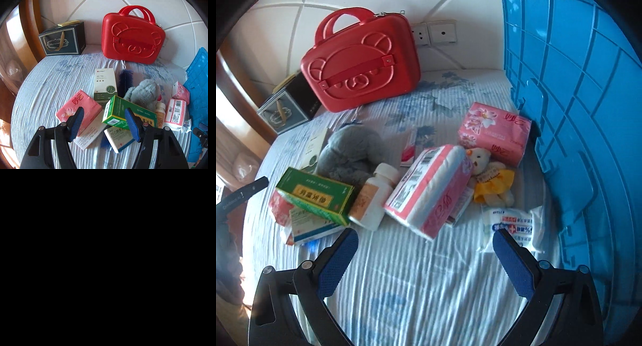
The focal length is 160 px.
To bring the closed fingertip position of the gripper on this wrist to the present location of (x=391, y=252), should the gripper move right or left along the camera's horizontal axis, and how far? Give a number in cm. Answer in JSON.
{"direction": "left", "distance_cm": 5.5}

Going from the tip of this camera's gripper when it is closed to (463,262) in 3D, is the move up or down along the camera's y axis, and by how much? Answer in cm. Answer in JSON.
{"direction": "down", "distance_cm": 8.2}

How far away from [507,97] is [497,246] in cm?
40.2

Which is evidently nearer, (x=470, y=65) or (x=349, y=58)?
(x=349, y=58)

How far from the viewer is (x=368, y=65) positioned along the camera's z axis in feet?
0.93

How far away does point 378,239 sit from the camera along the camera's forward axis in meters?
0.24

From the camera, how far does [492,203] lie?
22.8 cm

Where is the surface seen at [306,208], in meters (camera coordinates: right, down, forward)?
(-0.199, 0.050, 0.214)

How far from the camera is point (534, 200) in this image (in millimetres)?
228

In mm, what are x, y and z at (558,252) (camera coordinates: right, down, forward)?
(213, 121, 181)

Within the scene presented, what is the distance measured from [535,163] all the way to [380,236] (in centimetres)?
30.0

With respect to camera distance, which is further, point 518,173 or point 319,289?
point 518,173

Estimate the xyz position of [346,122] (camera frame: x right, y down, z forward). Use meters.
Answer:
(-0.215, -0.149, 0.383)

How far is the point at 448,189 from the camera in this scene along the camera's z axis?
0.19m

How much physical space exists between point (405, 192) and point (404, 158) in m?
0.12

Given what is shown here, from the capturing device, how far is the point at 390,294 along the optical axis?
0.637 ft

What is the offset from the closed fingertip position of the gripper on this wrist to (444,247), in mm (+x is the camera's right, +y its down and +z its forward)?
(24, 63, 91)

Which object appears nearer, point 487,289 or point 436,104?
point 487,289

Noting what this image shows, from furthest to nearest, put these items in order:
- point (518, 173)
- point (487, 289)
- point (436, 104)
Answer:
point (436, 104)
point (518, 173)
point (487, 289)

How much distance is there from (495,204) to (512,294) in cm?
14.4

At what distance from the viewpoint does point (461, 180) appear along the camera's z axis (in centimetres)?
20.9

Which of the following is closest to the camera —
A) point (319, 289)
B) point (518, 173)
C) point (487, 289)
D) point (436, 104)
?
point (319, 289)

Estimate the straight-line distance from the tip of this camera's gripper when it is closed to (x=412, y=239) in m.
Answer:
0.12

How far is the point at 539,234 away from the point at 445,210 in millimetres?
139

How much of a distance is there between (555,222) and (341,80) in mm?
526

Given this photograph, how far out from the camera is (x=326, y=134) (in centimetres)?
33.3

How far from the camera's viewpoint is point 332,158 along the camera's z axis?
0.23 meters
